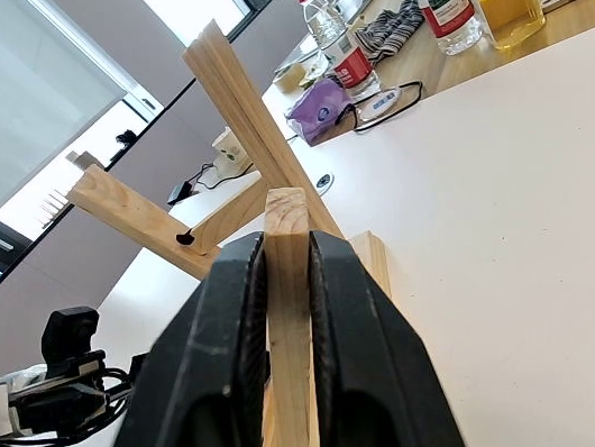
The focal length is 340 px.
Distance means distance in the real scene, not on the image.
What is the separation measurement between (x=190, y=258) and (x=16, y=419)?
0.22 metres

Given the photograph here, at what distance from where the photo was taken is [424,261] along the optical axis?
310 millimetres

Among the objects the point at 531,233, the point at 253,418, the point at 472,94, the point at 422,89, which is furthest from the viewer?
the point at 422,89

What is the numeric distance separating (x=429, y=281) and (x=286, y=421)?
0.21 meters

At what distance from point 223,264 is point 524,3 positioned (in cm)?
54.4

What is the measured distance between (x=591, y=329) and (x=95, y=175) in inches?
13.82

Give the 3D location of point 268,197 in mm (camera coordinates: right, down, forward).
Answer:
(-10, -9, 114)

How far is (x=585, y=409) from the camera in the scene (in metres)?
0.18

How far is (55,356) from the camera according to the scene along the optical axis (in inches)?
12.21

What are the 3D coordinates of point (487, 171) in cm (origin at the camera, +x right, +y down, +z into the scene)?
(18.0, -4.9, 33.2)

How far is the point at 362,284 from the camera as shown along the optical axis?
0.07 metres

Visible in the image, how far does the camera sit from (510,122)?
1.163 ft

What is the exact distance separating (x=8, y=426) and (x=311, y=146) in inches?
23.74

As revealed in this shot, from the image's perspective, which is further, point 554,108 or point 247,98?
point 554,108

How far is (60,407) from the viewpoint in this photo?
0.30m

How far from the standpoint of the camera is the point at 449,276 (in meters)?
0.28

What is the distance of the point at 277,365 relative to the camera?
0.11m

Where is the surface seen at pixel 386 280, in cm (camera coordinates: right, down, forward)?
(8.2, 5.2, 31.8)

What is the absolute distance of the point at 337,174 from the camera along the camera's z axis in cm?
52.4

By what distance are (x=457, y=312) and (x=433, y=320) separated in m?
0.02

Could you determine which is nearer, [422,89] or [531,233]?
[531,233]

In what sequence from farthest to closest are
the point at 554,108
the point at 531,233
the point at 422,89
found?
the point at 422,89 > the point at 554,108 > the point at 531,233
